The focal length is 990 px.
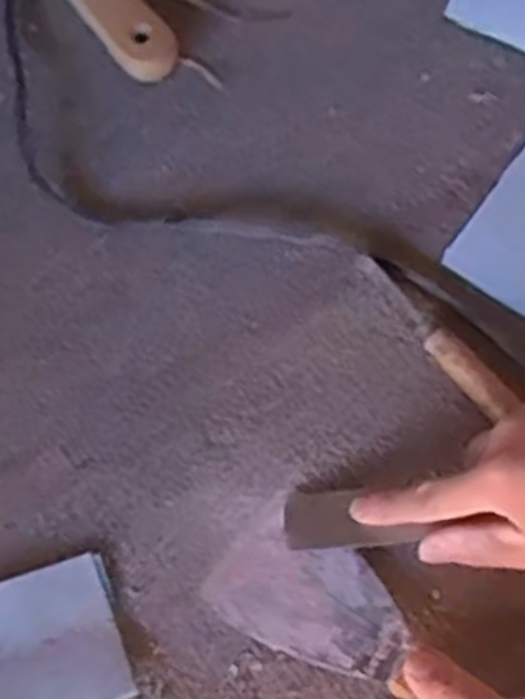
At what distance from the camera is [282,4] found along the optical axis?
57.5 centimetres

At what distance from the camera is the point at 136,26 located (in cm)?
54.9

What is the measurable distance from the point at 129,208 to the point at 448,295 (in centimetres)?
16.6

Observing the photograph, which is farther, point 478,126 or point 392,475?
point 478,126

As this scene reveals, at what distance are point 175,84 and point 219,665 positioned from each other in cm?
30.6

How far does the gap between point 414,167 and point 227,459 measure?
0.616ft

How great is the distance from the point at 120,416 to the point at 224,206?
123mm

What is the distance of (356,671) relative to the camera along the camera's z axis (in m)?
0.420

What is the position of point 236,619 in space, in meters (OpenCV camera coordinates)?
(-0.012, 0.121, 0.435)

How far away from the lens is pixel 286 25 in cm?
57.0

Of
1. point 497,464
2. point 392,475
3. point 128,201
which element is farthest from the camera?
point 128,201

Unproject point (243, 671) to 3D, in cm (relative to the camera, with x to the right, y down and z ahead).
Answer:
(-0.9, 14.3, 42.9)

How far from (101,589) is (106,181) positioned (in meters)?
0.212

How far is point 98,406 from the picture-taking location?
479 mm

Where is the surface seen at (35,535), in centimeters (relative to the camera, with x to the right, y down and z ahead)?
(-10.4, 8.5, 45.1)

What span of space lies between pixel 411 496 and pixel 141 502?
126 mm

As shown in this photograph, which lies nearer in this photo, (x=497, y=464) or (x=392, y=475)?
(x=497, y=464)

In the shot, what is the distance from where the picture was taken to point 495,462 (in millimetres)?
395

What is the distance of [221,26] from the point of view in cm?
57.1

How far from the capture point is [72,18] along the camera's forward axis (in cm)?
56.4

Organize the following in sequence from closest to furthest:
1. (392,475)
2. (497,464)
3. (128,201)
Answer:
1. (497,464)
2. (392,475)
3. (128,201)

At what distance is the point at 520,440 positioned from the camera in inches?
15.64

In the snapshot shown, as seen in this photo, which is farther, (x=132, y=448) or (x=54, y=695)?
(x=132, y=448)
